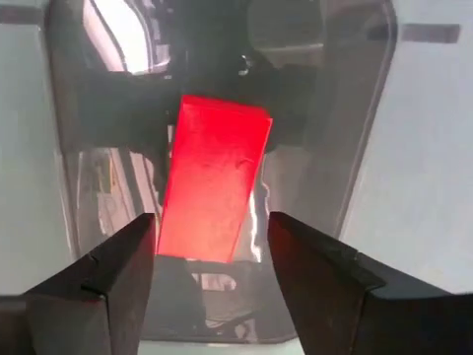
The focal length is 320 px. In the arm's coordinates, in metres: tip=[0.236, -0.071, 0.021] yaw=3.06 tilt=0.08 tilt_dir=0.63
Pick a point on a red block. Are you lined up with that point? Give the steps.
Red block: at (212, 180)
Going straight down, the gripper lands at: (219, 216)
Error right in the picture ≈ -0.003 m
Error up in the picture ≈ 0.014 m
Picture right, in the arm's axes = (cos(yaw), sin(yaw)) = (cos(3.06), sin(3.06)) = (-0.997, 0.082)
Picture up, in the arm's axes = (-sin(yaw), cos(yaw)) = (-0.082, -0.997)
Move = error right × picture right + error up × picture up = -0.003 × (-0.997, 0.082) + 0.014 × (-0.082, -0.997) = (0.002, -0.014) m
Goal = tip + move = (0.236, -0.071) + (0.002, -0.014) = (0.238, -0.085) m
Length of the move = √(0.002² + (-0.014)²) = 0.014 m
Lined up (within 0.02 m)? 0.014 < 0.02, so yes
